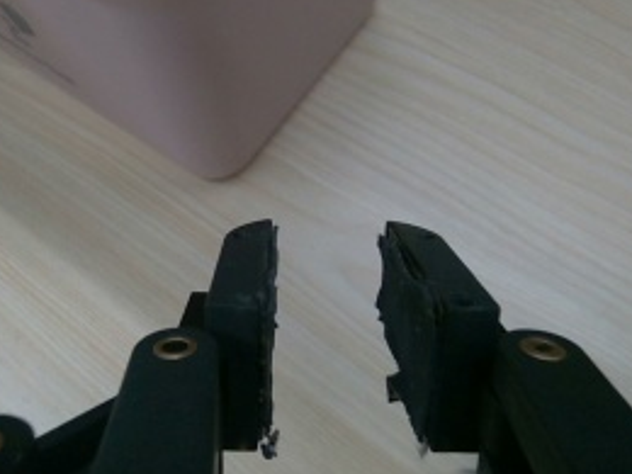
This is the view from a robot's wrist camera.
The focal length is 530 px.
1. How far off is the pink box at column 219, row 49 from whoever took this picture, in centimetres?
17.3 cm
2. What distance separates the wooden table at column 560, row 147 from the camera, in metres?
0.260 m
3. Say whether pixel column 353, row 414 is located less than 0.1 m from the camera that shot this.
No
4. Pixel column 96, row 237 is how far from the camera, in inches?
9.5 in
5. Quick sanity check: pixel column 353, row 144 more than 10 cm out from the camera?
Yes
